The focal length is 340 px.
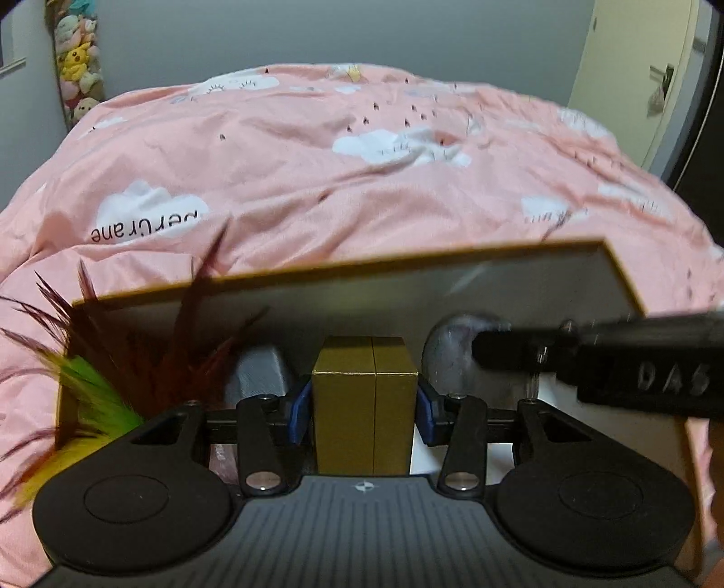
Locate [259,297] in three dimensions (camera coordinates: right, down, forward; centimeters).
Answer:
(-4.6, -0.2, 14.5)

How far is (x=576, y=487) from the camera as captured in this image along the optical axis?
49mm

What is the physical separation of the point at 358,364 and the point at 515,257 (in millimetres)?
95

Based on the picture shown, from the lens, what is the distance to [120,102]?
2.089ft

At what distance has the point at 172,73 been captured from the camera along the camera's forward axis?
1.305 metres

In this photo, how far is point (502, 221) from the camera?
1.242 feet

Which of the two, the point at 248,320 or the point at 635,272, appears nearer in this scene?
the point at 248,320

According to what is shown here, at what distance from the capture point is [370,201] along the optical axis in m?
0.335

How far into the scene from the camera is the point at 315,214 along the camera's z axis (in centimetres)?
32.2

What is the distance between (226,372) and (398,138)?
17.86 inches

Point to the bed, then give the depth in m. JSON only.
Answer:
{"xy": [362, 181], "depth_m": 0.362}

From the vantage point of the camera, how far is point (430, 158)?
0.454 meters

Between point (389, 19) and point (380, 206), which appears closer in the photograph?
point (380, 206)

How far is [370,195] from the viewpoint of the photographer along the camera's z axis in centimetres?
33.7

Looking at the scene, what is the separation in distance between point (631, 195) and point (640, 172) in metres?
0.179

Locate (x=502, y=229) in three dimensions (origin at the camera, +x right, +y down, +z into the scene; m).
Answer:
(0.154, -0.080, 0.347)

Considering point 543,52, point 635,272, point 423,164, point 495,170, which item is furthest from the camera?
point 543,52

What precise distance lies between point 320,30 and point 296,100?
55.61 inches
